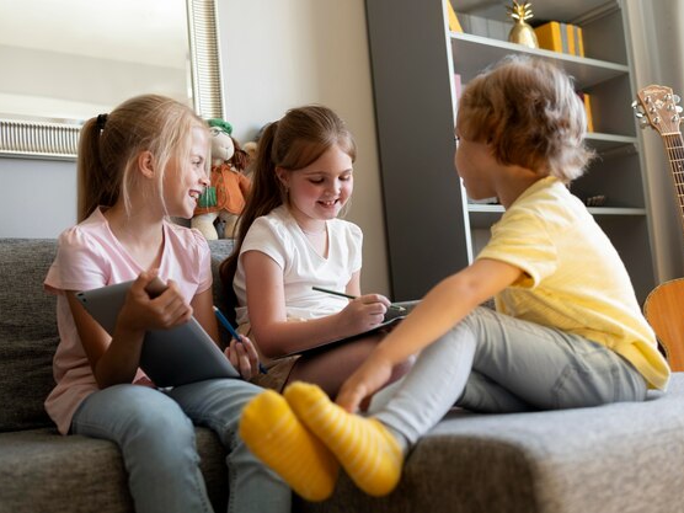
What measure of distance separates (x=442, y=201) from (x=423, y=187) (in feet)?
0.33

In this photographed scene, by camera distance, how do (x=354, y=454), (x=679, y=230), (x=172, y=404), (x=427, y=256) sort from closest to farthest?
(x=354, y=454)
(x=172, y=404)
(x=427, y=256)
(x=679, y=230)

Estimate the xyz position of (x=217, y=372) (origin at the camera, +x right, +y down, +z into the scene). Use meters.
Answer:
(-0.20, 0.19, 1.31)

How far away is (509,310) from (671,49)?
2.09 m

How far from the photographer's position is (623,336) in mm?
1126

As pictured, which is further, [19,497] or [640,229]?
[640,229]

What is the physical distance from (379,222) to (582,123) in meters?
1.43

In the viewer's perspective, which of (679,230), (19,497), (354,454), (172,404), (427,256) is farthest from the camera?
(679,230)

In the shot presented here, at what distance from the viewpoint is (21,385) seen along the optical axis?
1490mm

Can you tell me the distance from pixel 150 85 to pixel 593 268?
147 centimetres

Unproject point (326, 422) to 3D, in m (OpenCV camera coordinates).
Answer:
(-0.02, 0.17, 0.81)

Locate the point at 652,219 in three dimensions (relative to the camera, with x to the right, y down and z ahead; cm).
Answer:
(111, -13, 291)

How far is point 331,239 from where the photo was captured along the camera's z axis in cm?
173

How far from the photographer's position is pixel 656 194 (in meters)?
2.92

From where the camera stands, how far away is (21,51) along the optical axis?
6.70 feet

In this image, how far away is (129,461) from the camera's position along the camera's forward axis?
108cm

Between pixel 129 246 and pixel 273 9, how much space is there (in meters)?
1.30

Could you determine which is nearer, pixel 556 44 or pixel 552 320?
pixel 552 320

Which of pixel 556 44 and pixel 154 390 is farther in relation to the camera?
pixel 556 44

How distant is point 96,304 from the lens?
1.18 meters

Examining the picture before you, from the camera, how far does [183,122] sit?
62.2 inches

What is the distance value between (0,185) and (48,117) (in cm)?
21

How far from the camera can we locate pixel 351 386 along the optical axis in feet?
3.02
